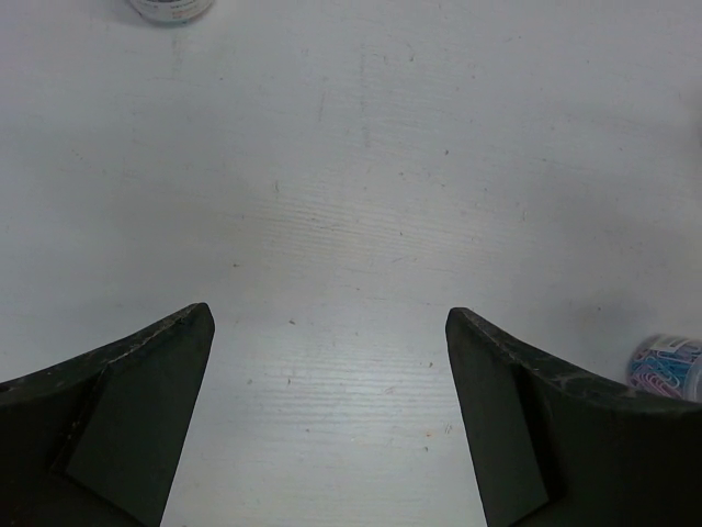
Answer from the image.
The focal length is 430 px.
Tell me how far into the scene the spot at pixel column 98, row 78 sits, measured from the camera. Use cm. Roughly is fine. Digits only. 23
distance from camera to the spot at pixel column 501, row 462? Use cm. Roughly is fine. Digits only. 10
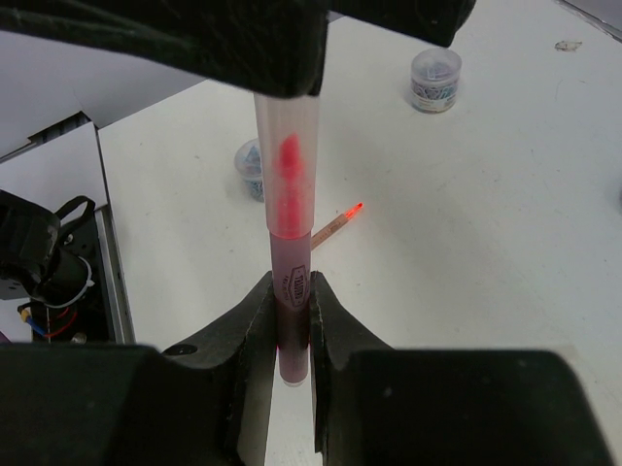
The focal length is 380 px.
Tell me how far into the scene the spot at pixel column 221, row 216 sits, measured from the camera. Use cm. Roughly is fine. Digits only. 48
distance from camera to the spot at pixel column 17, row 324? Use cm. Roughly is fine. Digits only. 46
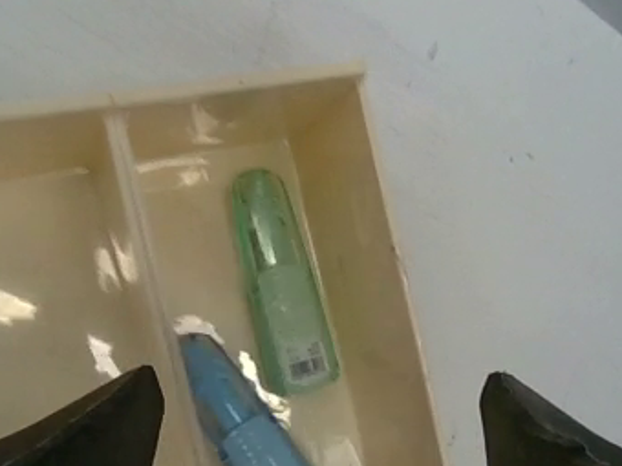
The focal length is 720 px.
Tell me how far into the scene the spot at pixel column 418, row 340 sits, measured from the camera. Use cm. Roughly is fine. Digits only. 22
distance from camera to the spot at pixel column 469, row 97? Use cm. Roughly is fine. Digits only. 32
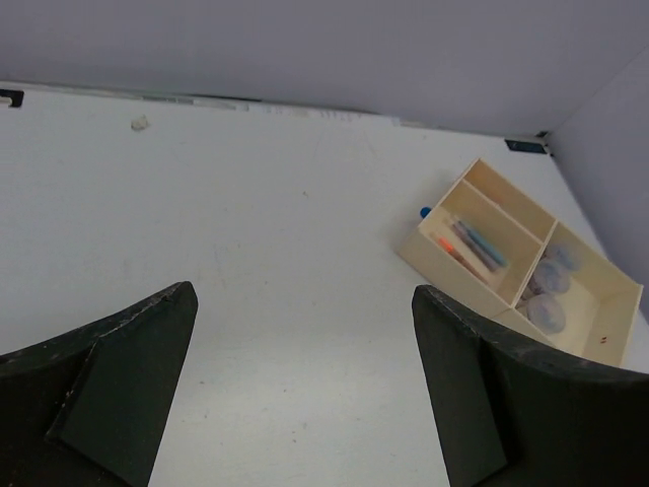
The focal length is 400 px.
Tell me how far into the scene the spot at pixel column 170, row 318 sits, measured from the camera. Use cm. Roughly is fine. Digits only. 13
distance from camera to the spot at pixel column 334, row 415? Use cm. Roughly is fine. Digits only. 47
